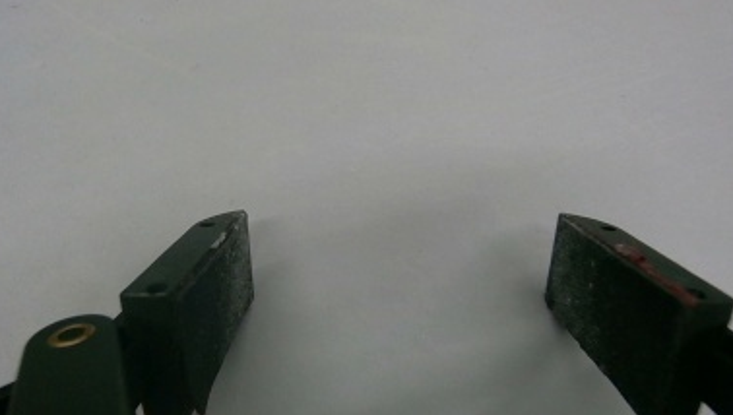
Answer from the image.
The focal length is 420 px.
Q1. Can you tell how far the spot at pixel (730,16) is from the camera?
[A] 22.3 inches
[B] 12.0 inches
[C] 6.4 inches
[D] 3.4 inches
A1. C

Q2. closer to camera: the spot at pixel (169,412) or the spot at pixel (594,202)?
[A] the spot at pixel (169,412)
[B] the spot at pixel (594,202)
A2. A

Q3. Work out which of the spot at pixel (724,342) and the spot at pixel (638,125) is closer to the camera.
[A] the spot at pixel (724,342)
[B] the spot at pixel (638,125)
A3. A

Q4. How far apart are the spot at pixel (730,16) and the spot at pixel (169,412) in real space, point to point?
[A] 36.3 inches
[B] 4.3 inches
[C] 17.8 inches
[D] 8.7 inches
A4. D

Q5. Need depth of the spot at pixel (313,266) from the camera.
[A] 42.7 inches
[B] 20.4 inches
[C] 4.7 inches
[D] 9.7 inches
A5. C

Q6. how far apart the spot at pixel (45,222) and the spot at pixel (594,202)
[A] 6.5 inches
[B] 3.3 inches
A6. A

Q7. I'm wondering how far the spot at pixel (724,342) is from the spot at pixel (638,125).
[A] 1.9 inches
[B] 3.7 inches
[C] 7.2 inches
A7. B

